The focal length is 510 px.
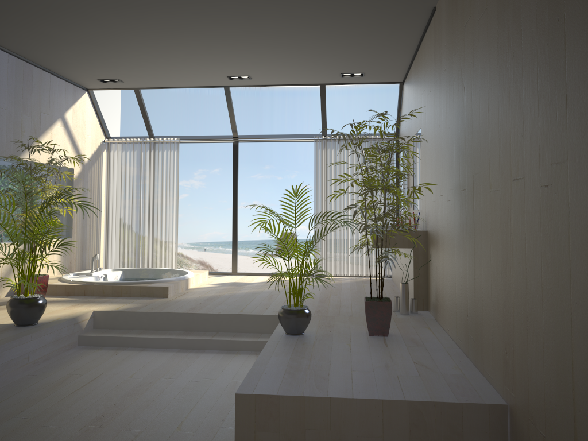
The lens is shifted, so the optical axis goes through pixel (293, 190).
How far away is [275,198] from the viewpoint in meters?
18.1

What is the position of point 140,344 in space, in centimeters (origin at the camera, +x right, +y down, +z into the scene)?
(-136, 137, 451)

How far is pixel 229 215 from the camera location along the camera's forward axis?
1790 centimetres

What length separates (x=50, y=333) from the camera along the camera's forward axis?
4140mm

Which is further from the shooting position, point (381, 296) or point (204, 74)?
point (204, 74)

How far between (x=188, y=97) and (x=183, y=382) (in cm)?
1514

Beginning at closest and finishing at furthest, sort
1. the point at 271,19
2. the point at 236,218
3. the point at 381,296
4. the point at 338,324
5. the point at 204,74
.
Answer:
1. the point at 381,296
2. the point at 338,324
3. the point at 271,19
4. the point at 204,74
5. the point at 236,218

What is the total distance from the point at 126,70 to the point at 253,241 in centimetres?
1196

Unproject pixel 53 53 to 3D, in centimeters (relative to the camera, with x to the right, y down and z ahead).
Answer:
(-275, -156, 580)

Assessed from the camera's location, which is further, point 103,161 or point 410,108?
point 103,161

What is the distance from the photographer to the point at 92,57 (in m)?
5.96

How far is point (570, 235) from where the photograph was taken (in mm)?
1791

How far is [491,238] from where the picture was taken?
2769mm

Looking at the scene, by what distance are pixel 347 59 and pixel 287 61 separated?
718 millimetres

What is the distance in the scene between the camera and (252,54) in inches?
229

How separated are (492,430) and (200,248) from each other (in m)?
15.7

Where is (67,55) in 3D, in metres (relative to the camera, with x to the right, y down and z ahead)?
(-2.62, -1.56, 5.88)

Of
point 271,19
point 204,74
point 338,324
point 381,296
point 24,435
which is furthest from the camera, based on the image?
point 204,74

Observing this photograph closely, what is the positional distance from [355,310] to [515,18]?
3255 mm

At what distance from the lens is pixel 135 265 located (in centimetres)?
780

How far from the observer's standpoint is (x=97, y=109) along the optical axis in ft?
25.3

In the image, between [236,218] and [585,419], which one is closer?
[585,419]

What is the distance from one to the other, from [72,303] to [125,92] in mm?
12661
